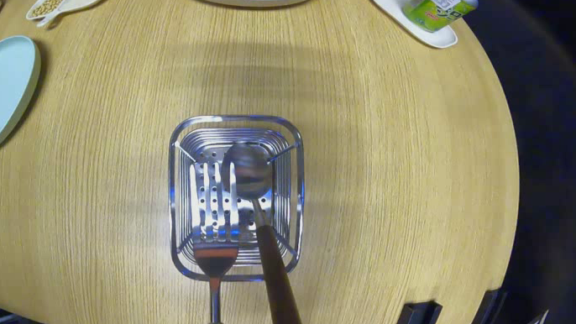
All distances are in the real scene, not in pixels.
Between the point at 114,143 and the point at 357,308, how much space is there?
1.045ft

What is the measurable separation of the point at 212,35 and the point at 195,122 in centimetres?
12.0

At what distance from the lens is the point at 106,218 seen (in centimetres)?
21.8

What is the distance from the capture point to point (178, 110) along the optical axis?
0.245 m

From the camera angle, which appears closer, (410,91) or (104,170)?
(104,170)

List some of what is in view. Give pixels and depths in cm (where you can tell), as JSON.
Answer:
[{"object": "small white tray", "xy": [395, 6]}, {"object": "wire cutlery holder", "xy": [236, 196]}, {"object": "fork", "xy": [216, 258], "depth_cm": 13.3}, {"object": "green can", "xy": [442, 2]}]

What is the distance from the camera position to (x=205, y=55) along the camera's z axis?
0.849 feet

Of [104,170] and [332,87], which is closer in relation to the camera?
[104,170]

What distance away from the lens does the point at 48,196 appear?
0.207 m

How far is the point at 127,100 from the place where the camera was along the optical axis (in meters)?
0.237

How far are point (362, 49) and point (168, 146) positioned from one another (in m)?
0.252

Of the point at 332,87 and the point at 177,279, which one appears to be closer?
the point at 177,279

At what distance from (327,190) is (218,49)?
0.196 m

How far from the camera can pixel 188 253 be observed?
0.226 m

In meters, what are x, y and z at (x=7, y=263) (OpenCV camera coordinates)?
(-0.339, 0.122, 0.180)

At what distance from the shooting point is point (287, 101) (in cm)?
26.6

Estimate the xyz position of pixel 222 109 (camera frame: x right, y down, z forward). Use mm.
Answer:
(-58, -58, 253)

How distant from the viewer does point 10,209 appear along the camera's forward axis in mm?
193
